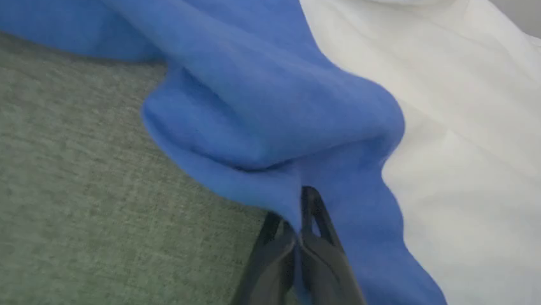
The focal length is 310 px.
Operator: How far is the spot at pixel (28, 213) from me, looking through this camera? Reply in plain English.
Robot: 85 mm.
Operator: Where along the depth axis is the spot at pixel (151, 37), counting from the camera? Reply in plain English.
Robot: It's 98 mm away.
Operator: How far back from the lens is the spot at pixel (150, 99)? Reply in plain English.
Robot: Its depth is about 101 mm.
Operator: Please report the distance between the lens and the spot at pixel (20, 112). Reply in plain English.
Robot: I'd say 91 mm.
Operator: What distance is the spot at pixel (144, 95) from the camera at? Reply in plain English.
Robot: The camera is 103 mm from the spot at pixel (144, 95).
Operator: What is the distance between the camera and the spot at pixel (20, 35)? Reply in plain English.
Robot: Maybe 95 mm.
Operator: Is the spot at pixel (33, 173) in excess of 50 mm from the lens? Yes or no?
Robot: Yes.
